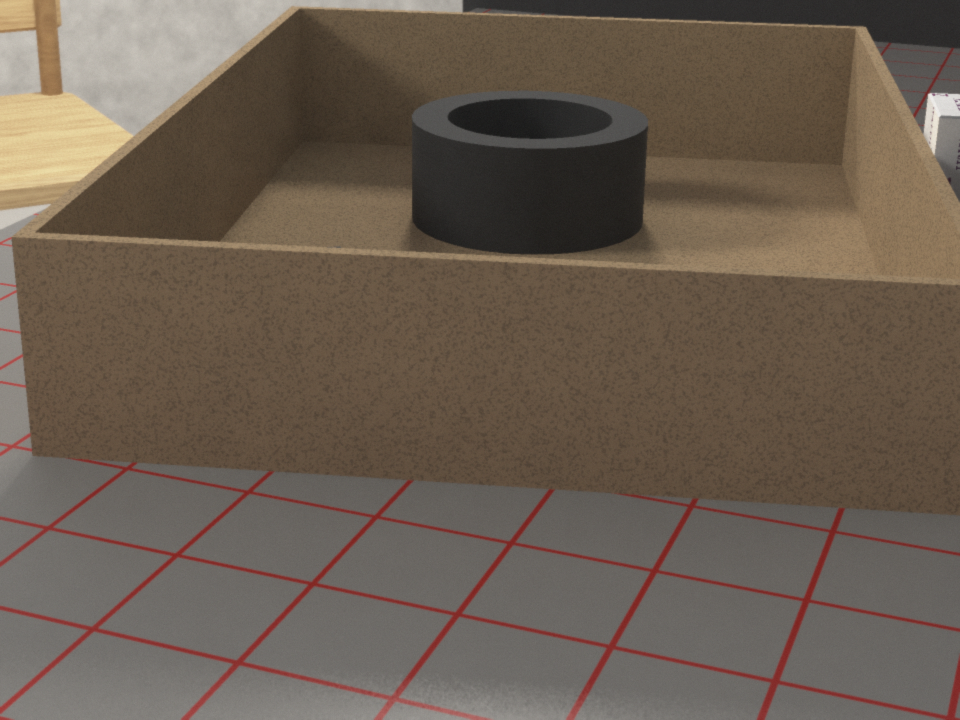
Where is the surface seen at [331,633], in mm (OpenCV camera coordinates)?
(-40, 73, 443)

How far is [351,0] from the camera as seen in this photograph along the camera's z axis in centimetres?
381.2

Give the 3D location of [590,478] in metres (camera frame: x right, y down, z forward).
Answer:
(0.035, 0.037, 0.522)

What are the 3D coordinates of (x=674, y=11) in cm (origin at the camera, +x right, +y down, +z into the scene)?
(14.6, -26.1, 124.0)

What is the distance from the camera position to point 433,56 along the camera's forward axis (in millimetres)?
877

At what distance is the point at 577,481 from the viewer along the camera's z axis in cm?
52.3

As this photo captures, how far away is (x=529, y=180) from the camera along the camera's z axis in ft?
2.35

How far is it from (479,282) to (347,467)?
7.7 cm

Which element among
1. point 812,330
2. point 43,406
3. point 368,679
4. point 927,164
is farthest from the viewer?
point 927,164

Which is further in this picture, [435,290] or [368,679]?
[435,290]

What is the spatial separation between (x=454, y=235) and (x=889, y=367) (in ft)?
0.93

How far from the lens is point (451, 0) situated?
3.94m

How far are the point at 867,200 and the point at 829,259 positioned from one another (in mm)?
50

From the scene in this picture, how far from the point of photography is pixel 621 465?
0.52 m

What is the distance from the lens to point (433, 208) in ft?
2.44

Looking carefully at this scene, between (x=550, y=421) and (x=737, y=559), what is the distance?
0.07 meters

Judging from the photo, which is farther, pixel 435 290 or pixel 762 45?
pixel 762 45

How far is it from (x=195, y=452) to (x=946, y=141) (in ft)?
0.98

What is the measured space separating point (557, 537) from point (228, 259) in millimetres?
131

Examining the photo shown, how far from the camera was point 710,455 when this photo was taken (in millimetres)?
514

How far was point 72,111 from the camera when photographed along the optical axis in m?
2.12

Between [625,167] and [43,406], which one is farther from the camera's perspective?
[625,167]

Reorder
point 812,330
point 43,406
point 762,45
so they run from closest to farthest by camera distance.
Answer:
point 812,330, point 43,406, point 762,45
